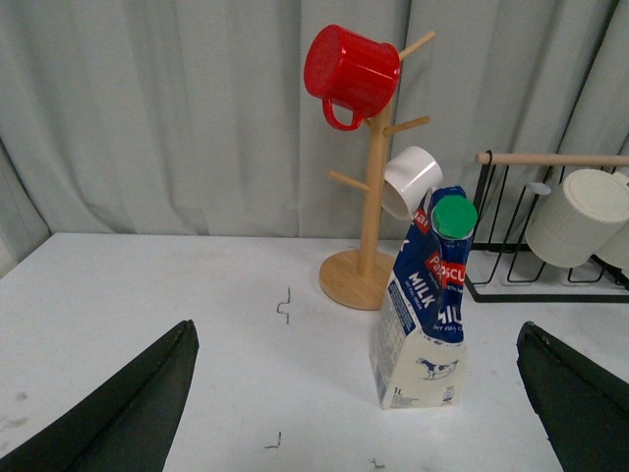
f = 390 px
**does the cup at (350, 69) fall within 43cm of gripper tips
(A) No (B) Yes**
B

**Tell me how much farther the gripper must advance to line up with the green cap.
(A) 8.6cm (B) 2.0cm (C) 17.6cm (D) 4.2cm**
C

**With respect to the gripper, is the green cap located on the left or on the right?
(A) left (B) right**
B

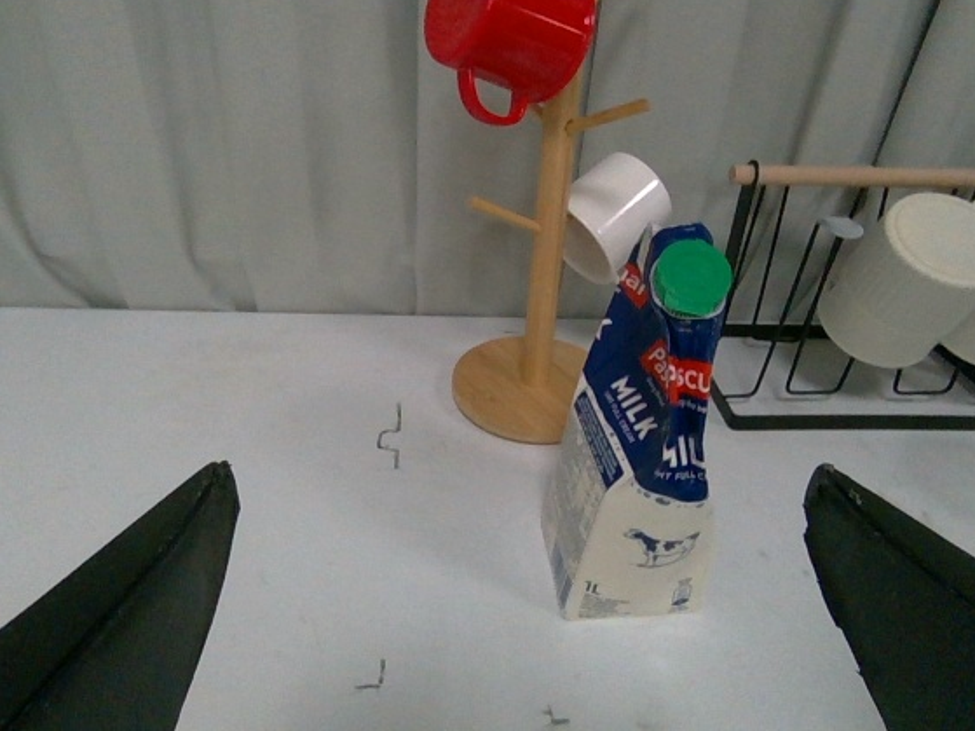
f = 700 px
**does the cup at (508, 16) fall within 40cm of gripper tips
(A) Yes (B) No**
A

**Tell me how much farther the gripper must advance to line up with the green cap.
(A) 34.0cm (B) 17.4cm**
B

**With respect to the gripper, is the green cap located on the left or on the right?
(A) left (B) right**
B

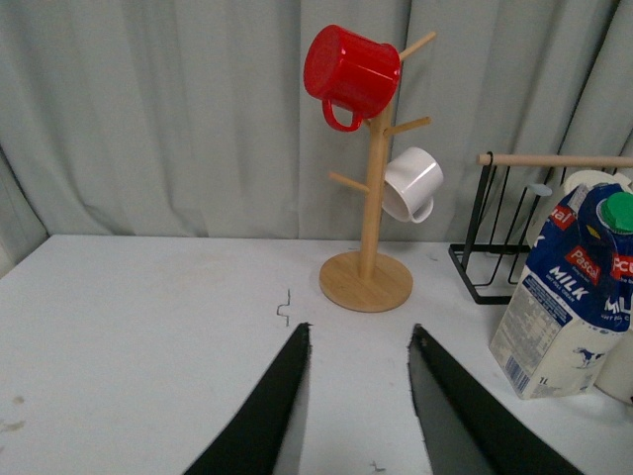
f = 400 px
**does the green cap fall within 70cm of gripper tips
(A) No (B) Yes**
B

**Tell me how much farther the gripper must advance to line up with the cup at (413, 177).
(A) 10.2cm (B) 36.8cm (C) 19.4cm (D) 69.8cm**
B

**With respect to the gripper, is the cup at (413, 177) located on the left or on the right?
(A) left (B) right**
B

